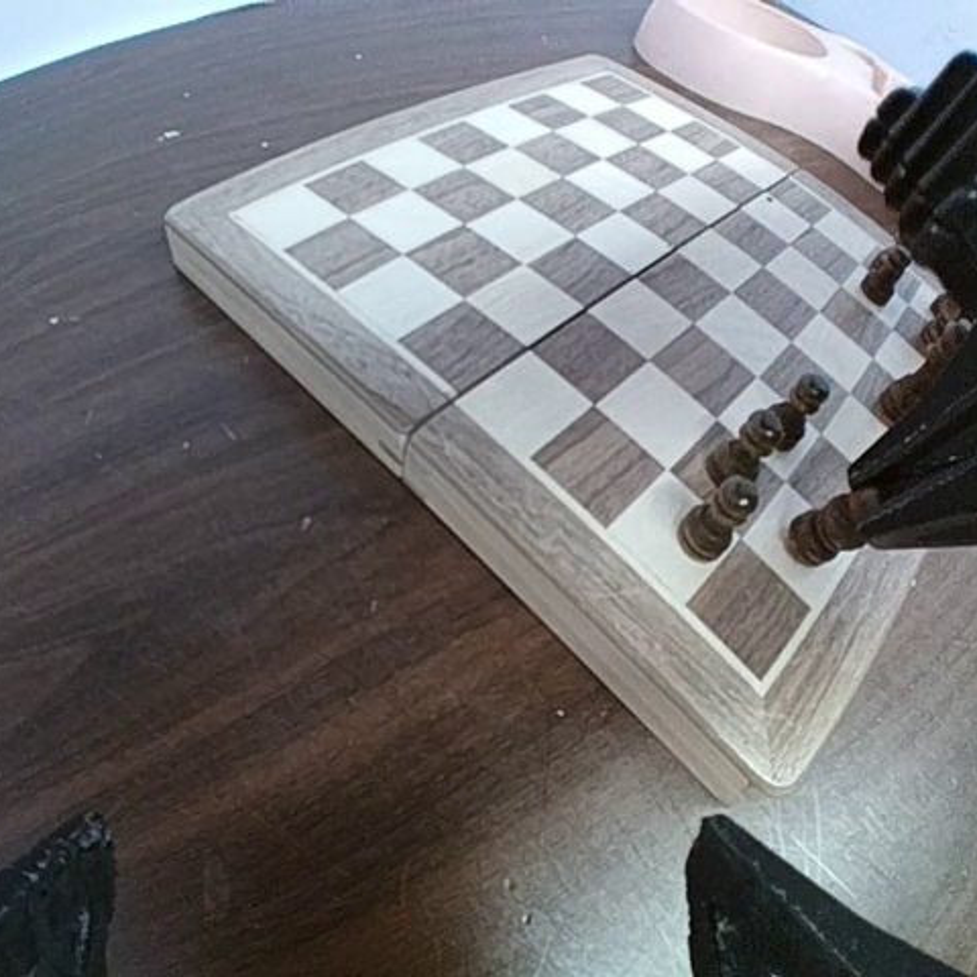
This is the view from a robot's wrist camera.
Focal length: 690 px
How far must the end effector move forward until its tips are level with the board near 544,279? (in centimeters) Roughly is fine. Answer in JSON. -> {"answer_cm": 18}
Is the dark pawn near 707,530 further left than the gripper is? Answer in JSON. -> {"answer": false}
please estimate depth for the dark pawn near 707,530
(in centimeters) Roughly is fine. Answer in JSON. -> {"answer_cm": 17}
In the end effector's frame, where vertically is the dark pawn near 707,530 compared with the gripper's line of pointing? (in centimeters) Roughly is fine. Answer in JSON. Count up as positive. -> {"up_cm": 1}
